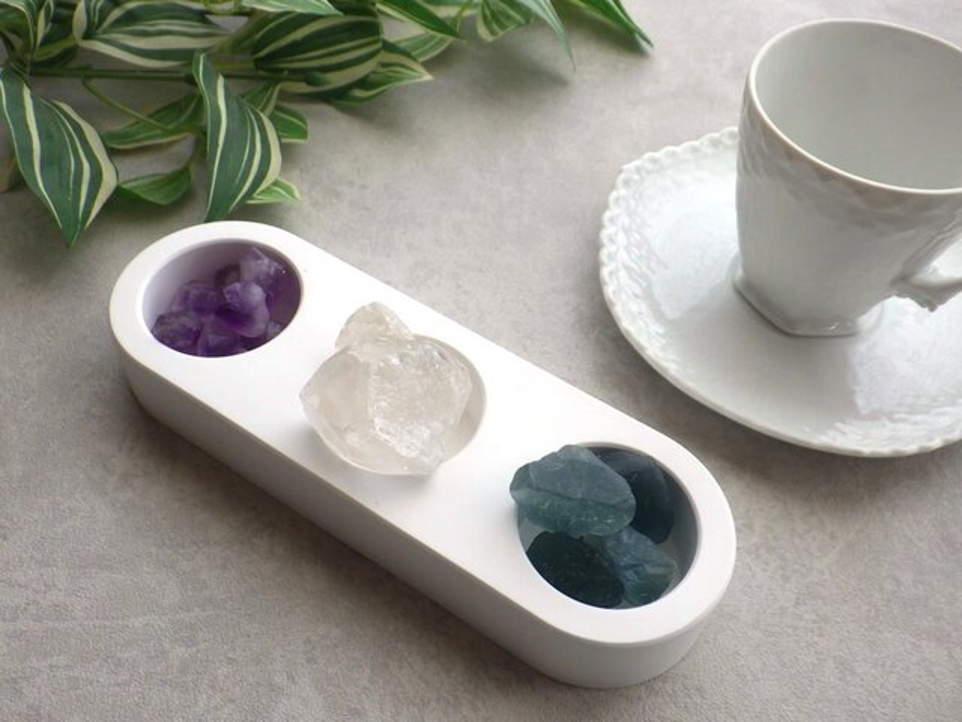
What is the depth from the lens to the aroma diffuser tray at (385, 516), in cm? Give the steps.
Opposite edges: (136, 256), (707, 619)
Real size across the view ≈ 19.0 cm
Size in the image = √((707 − 136)² + (619 − 256)²) = 677 px
Focal length ≈ 940 px
Distance from the camera = focal length × real size ÷ size in the image = 940 × 19.0 ÷ 677 = 26.4 cm
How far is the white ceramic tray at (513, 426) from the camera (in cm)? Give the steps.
Opposite edges: (133, 258), (706, 619)
Real size across the view ≈ 19.0 cm
Size in the image = √((706 − 133)² + (619 − 258)²) = 677 px
Distance from the camera = focal length × real size ÷ size in the image = 940 × 19.0 ÷ 677 = 26.4 cm
